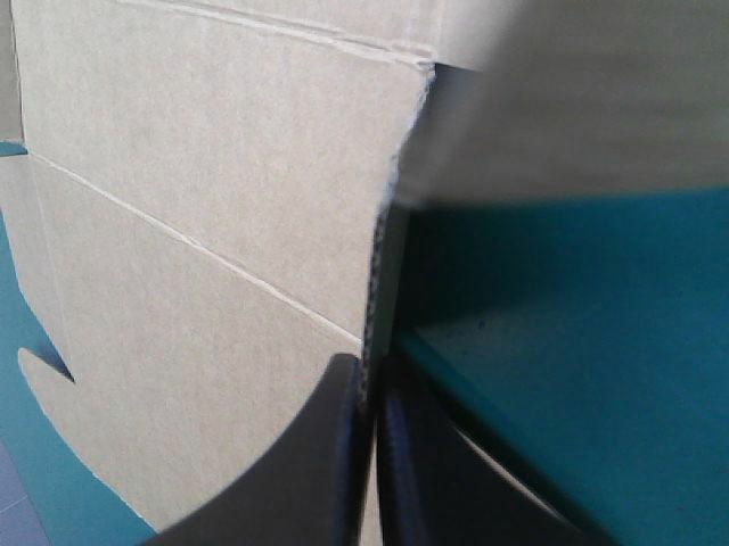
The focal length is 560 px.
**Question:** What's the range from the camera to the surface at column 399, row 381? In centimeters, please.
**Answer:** 10.4 cm, roughly.

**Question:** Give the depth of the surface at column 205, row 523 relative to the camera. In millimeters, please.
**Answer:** Close to 62 mm.

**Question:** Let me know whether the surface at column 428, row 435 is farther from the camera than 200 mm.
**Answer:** nope

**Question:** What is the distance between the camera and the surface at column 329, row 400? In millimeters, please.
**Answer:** It's 96 mm away.

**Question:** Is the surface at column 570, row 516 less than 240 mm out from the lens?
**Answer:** yep

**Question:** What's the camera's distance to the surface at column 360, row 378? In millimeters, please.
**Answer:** Depth: 105 mm.

